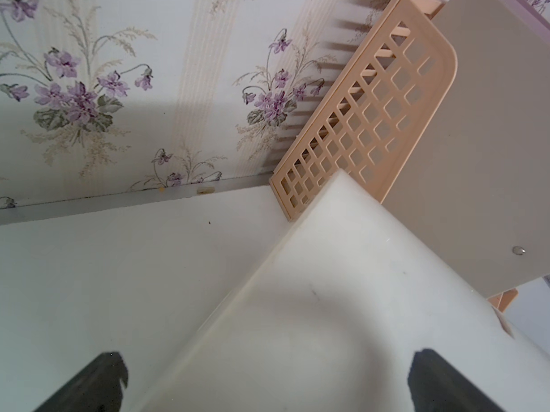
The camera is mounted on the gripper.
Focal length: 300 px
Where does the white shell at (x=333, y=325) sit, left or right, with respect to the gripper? Pretty sure it's right.
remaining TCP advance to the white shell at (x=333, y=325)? 1.8 centimetres ahead.
